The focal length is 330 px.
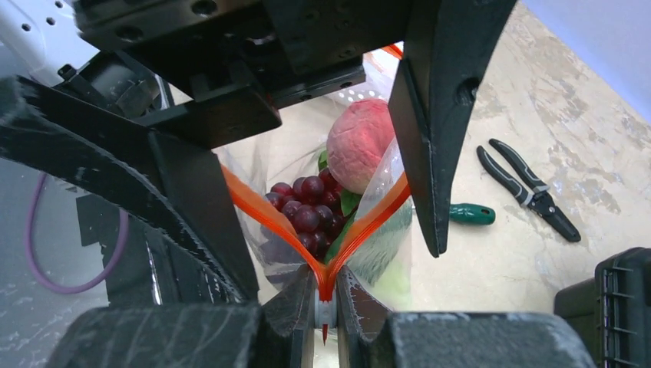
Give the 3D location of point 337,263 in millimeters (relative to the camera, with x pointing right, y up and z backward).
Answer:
(2, -30, -133)

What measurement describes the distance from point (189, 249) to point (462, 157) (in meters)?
0.438

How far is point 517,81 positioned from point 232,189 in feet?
1.899

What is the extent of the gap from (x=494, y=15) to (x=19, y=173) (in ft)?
1.764

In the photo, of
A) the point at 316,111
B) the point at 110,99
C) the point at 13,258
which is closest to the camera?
the point at 110,99

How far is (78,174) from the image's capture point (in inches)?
3.73

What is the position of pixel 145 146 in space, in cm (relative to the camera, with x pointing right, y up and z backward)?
(-6.1, 1.4, -10.8)

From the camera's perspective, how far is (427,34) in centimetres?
8.7

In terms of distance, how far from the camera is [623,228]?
0.450 metres

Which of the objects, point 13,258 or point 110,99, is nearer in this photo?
point 110,99

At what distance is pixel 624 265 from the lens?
29.7cm

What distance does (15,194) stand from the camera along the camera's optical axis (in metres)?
0.395

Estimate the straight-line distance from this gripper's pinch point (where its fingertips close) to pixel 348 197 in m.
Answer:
0.120

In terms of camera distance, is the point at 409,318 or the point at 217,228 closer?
the point at 409,318

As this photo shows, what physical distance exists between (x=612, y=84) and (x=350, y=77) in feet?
2.220

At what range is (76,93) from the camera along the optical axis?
11.85 inches

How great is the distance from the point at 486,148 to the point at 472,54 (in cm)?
44.8

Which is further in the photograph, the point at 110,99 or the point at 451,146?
the point at 110,99

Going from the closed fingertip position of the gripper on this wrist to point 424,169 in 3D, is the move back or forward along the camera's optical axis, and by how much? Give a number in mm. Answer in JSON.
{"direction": "back", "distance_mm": 24}

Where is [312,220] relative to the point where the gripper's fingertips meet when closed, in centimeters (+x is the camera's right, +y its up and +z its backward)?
(-1.2, 1.1, -10.7)

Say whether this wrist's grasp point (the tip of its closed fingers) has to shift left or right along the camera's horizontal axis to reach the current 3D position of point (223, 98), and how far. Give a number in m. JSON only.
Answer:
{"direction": "left", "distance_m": 0.036}

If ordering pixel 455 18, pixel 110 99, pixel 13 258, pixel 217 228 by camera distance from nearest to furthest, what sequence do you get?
pixel 455 18 → pixel 217 228 → pixel 110 99 → pixel 13 258

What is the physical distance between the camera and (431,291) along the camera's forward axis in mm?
390

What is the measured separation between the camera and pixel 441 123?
10.8cm

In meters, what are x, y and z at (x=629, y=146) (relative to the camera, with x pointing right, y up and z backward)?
(0.472, 0.067, -0.522)

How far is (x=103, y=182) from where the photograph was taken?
10.0 cm

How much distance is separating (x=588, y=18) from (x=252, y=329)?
2.668ft
